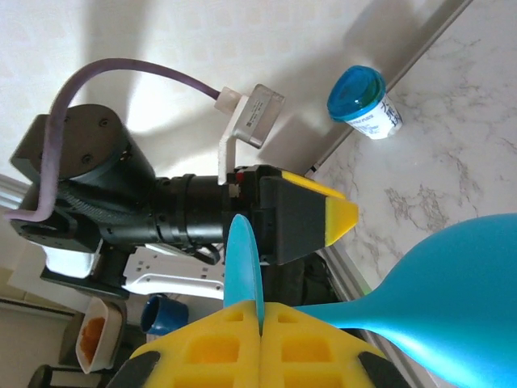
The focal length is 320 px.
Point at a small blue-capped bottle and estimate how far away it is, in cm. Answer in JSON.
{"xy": [359, 103], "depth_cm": 49.0}
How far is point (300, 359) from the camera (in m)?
0.07
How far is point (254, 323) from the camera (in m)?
0.08
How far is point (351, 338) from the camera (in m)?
0.07
